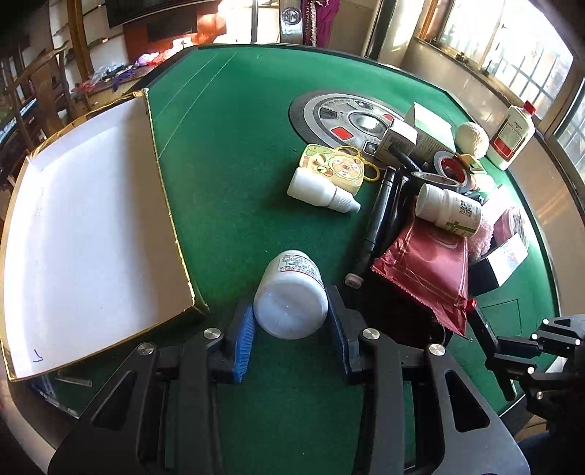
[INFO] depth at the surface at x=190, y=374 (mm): 55
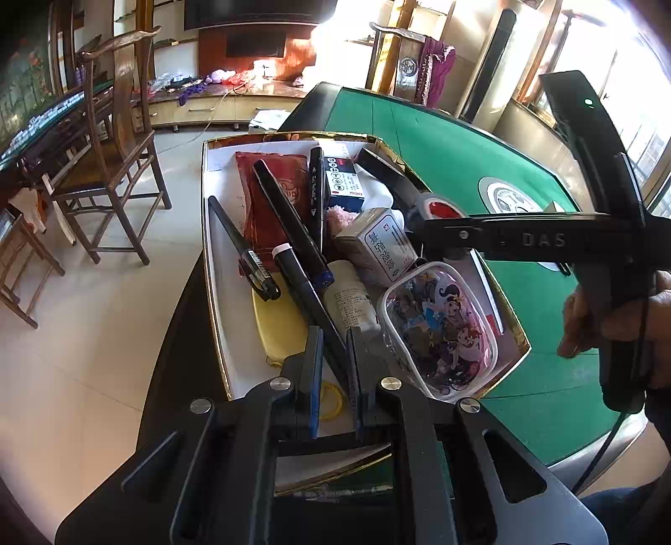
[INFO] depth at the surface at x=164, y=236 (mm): 1101
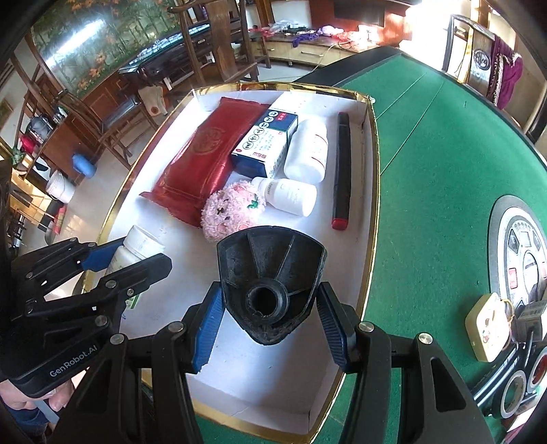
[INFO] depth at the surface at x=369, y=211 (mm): 141
